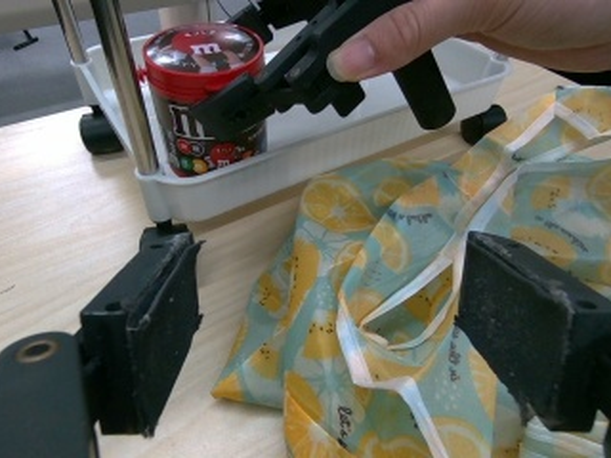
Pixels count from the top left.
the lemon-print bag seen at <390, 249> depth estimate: 221mm.
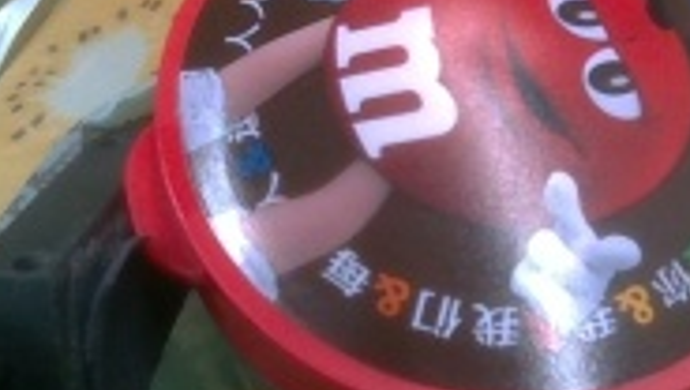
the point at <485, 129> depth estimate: 64mm.
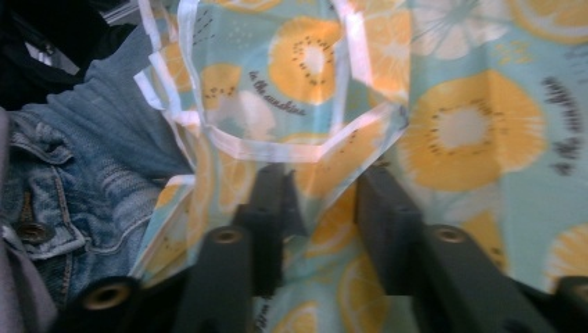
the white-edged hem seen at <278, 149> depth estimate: 115mm.
